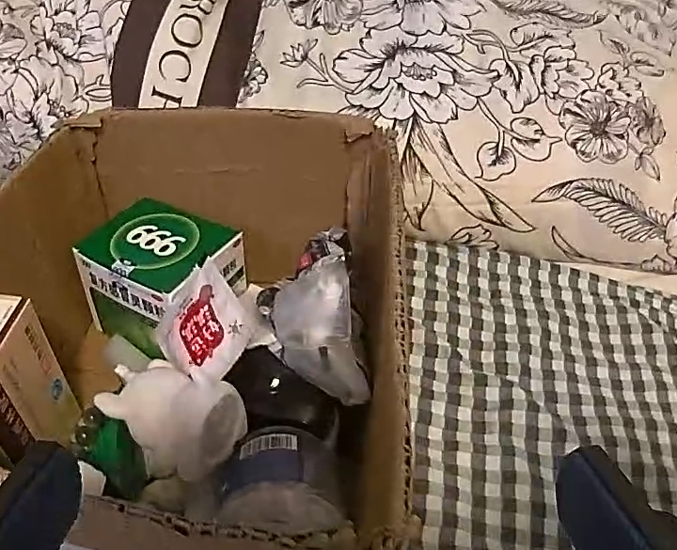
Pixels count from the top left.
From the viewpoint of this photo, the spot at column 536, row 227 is 18.2 in away.
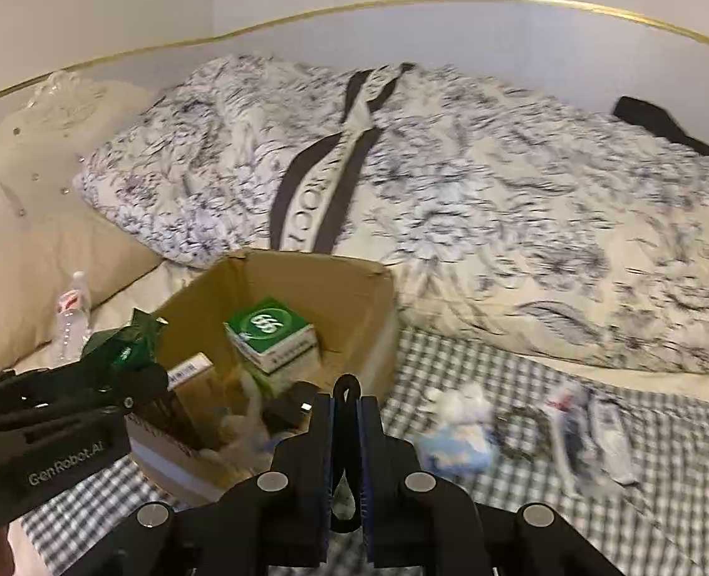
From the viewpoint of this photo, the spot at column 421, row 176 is 22.6 in away.
